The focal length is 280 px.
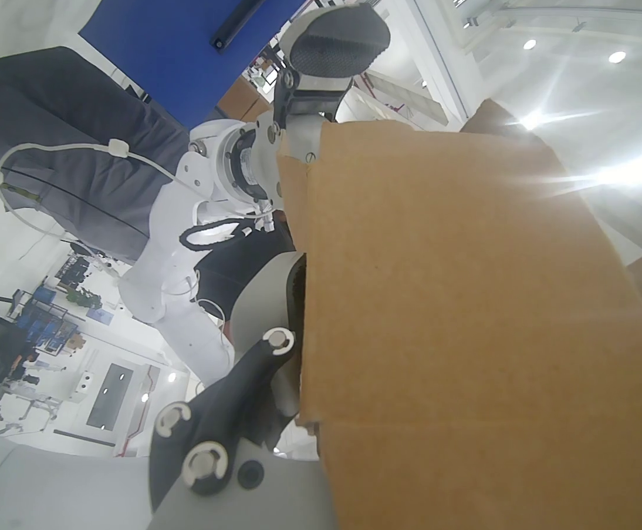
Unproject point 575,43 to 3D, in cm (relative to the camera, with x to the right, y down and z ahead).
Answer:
(407.0, -354.8, 422.5)

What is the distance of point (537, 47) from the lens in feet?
15.836

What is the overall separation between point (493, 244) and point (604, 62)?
6.400 m

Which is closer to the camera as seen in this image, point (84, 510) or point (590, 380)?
point (590, 380)

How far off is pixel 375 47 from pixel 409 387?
0.176 m

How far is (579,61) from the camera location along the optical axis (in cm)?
423.7

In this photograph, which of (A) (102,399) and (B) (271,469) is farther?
(A) (102,399)

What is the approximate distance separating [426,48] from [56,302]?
769.6cm

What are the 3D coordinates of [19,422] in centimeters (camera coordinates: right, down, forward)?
(-461.5, 238.8, 370.0)

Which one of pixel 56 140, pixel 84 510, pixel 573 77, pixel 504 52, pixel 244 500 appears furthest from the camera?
pixel 504 52

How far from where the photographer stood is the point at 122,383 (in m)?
4.895

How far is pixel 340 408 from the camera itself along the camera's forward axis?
0.210 feet

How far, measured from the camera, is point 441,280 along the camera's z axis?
0.083 metres

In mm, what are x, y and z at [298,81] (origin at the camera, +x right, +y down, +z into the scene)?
(-13, -104, 163)

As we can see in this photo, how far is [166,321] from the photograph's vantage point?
48.3cm

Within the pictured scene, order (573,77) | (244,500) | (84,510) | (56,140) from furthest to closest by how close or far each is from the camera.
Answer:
1. (573,77)
2. (56,140)
3. (84,510)
4. (244,500)

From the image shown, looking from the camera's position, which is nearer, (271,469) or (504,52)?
(271,469)

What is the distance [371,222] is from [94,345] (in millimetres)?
6241

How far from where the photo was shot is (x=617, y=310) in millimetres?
79

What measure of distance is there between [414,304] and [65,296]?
6.077 meters

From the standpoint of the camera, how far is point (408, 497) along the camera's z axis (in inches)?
2.20

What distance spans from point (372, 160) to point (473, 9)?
7.372 m

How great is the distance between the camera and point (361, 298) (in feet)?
0.260
